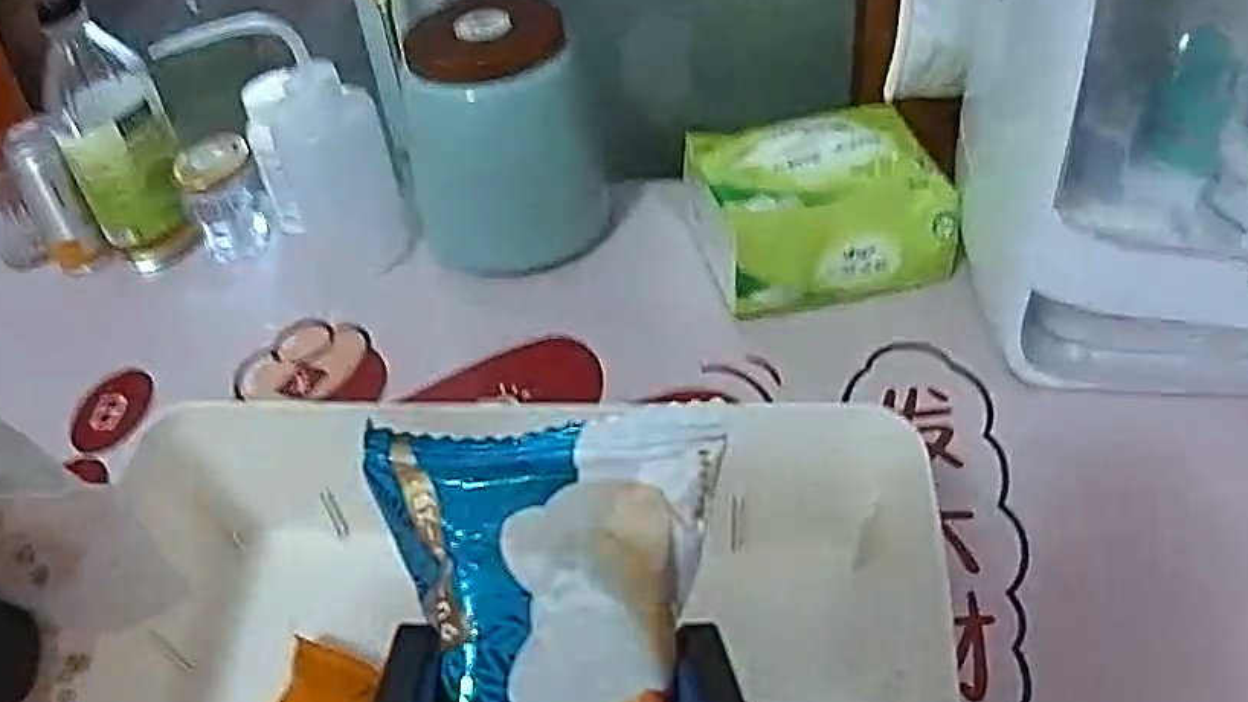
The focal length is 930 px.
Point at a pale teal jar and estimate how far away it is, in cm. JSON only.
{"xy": [499, 136], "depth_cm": 46.5}
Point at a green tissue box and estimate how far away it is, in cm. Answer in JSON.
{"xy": [820, 205], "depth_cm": 44.8}
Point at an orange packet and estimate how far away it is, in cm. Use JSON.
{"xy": [324, 685], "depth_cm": 36.1}
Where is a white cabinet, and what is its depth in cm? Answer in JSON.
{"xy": [1239, 121], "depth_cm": 30.9}
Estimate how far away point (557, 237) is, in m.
0.518
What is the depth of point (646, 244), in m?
0.538
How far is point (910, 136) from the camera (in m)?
0.472
